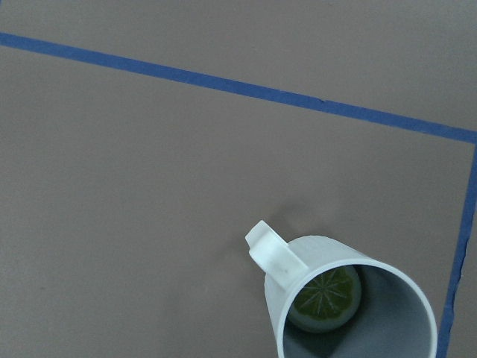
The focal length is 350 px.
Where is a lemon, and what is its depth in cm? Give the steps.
Location: (326, 302)
Edges: (295, 325), (359, 278)
Span in the image = √((359 - 295)² + (325 - 278)²) = 79 px
Real span ≈ 5.9 cm
Distance = focal length × real span / span in the image = 350 × 5.9 / 79 = 26.1 cm
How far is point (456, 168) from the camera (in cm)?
27.7
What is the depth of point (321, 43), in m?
0.27
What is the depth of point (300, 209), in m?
0.27
